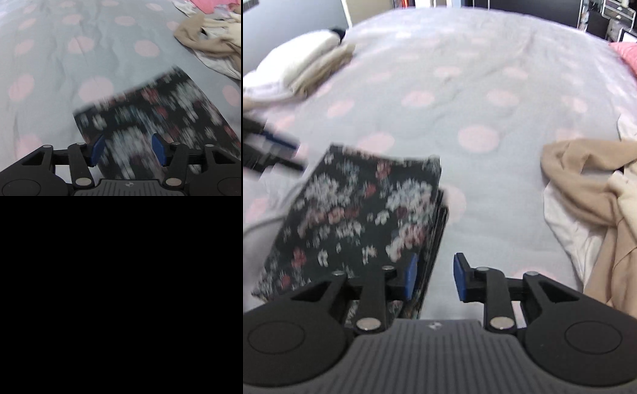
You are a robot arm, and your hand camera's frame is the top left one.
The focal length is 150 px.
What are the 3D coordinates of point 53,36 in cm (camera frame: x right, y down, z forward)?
(-19.5, -17.7, 38.8)

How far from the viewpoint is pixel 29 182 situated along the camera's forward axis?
0.053 meters

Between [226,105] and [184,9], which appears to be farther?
[184,9]

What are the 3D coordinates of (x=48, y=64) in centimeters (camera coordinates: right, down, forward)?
(-17.2, -7.9, 33.2)

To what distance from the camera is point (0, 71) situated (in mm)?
312

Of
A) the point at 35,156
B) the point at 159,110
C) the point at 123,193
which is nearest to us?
the point at 123,193

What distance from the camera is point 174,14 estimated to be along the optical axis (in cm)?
52.3

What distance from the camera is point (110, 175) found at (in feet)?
0.618

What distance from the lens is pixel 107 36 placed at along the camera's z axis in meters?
0.401

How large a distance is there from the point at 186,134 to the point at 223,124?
0.080 meters

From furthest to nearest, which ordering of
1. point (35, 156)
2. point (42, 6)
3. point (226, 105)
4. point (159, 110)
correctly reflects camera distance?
point (42, 6) → point (226, 105) → point (159, 110) → point (35, 156)

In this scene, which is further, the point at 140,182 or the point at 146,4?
the point at 146,4

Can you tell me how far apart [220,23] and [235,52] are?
180 mm

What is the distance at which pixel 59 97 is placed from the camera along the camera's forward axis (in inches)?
11.46

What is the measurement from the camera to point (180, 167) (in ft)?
0.224

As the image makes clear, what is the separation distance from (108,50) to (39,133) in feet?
0.815

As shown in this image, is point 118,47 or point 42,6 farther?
point 42,6

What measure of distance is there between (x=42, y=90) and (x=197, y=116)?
305 mm

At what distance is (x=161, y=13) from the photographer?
1.690ft

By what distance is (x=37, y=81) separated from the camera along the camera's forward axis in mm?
306

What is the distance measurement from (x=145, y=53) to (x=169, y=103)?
0.182 m

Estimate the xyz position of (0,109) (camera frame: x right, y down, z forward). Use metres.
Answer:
(-0.265, 0.025, 0.260)

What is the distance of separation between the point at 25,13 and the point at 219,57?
71.5cm
